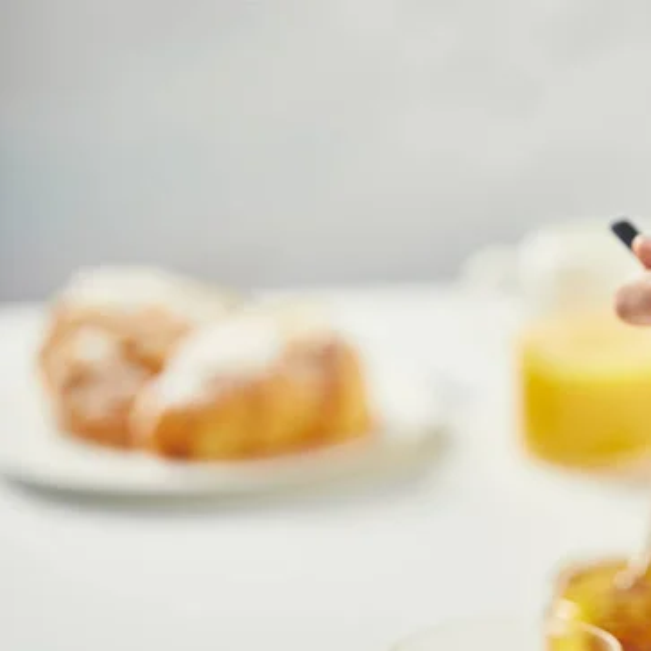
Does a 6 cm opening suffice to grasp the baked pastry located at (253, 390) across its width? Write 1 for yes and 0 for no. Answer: 0
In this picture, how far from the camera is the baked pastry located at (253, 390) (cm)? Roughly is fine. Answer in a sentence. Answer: Relative to the camera, the baked pastry located at (253, 390) sits at a depth of 124 cm.
